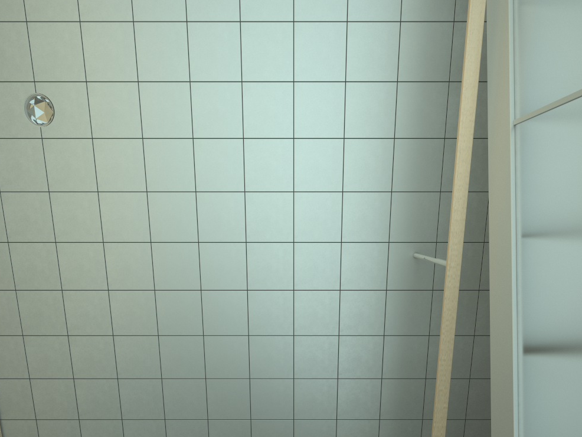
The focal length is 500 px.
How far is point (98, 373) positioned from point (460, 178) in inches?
107

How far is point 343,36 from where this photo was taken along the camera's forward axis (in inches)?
138

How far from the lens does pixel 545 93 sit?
211 cm

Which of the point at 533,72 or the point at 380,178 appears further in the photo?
the point at 380,178

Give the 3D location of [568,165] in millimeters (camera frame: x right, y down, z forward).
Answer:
(958, -174, 1856)

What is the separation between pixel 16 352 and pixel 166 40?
232 centimetres

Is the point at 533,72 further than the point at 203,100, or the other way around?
the point at 203,100

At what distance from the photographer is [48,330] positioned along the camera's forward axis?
3513 millimetres

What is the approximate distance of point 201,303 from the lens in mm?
3509

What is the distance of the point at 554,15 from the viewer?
2117mm

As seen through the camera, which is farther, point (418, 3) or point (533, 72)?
point (418, 3)

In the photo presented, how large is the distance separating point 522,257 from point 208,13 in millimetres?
2418

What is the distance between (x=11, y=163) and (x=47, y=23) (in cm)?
86

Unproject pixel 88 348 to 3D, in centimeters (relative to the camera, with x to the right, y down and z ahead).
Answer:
(-146, 90, 351)

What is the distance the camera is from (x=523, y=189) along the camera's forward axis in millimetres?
2195

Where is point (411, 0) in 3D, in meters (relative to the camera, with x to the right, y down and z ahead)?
(0.72, -1.24, 3.51)

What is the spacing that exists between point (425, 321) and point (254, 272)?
1254mm

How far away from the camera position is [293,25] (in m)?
3.52

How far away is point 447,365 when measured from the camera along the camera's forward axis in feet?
8.67

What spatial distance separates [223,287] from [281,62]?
144 cm

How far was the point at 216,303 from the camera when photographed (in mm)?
3508
